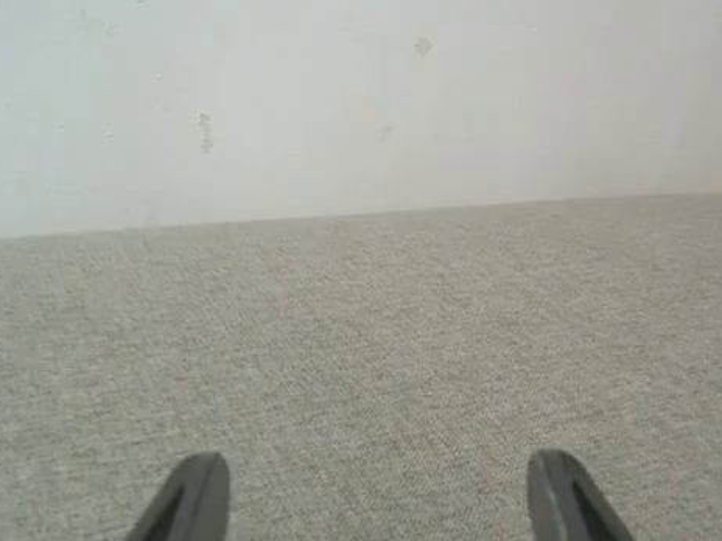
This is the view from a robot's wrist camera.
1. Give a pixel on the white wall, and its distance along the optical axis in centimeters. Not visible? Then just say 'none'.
(193, 11), 40 centimetres
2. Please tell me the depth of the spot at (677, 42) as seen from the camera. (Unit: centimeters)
53 centimetres
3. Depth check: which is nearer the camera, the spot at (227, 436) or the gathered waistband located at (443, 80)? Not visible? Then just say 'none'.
none
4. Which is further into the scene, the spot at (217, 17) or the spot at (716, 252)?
The spot at (217, 17)
